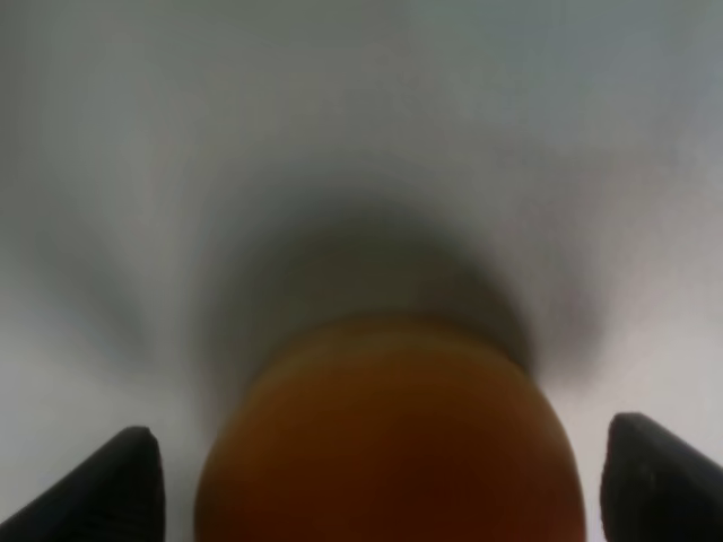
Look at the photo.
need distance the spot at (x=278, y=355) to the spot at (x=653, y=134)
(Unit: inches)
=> 3.2
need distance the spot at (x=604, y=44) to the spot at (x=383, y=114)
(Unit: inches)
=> 1.4
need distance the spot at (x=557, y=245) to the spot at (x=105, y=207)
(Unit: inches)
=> 3.3
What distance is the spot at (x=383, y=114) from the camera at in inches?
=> 4.5
